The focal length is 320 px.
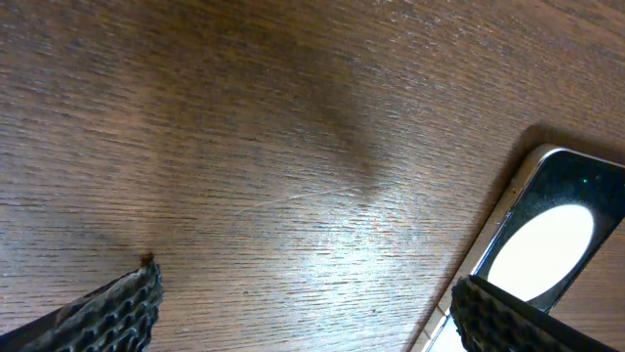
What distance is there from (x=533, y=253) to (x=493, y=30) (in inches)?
4.04

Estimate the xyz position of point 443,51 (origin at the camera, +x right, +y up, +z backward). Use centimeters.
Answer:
(4.0, 3.8, -9.6)

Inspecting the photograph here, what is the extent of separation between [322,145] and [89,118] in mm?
61

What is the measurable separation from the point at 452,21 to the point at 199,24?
0.071 m

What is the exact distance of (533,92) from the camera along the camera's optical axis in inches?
4.43

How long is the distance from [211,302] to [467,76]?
0.115 m

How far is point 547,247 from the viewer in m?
0.144

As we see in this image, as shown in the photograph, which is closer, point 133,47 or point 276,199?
point 133,47

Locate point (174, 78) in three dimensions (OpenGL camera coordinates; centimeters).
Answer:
(-3.4, 2.4, -7.8)

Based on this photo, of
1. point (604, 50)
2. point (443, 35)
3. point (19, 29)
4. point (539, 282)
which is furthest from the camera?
point (539, 282)

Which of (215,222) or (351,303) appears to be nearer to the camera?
(215,222)

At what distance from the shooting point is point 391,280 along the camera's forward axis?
13.2 cm

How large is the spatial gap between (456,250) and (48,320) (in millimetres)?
136

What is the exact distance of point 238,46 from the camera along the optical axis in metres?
0.079

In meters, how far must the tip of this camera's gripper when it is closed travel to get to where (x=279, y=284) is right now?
0.024

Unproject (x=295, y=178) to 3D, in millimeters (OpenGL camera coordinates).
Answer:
(-6, 0, -99)

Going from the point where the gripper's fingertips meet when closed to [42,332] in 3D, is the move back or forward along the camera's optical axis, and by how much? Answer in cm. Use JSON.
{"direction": "back", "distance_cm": 3.7}

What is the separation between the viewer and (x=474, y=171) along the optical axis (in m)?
0.120

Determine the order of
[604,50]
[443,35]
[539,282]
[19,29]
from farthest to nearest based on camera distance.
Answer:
[539,282] > [604,50] > [443,35] > [19,29]

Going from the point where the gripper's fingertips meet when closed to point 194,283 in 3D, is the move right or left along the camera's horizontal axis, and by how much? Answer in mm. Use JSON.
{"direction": "left", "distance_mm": 38}

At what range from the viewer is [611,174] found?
0.441ft

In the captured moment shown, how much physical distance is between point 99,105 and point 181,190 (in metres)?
0.029

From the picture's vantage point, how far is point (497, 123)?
11.4 cm

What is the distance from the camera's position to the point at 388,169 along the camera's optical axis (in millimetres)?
108

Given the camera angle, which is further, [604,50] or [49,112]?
[604,50]

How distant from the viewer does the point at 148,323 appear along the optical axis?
0.089 m

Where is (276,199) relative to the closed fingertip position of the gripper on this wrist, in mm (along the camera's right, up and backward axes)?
(-11, 26, -5)
